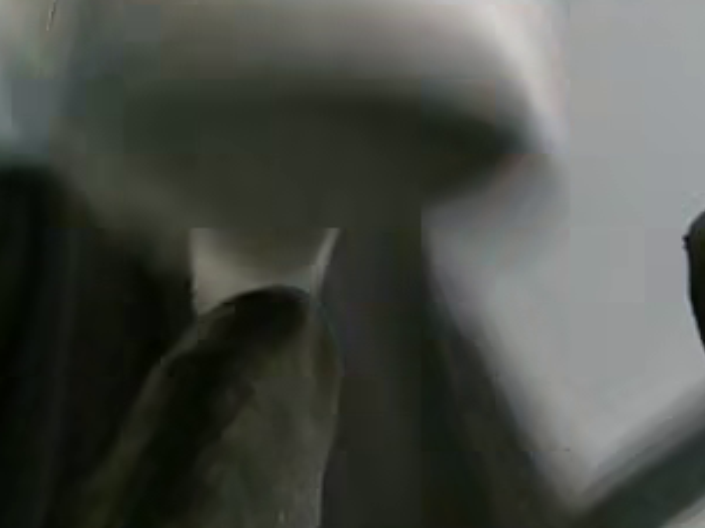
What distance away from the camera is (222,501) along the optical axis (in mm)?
70

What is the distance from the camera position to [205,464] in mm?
70

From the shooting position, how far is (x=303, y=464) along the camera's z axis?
0.085 metres

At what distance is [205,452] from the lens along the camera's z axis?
71mm
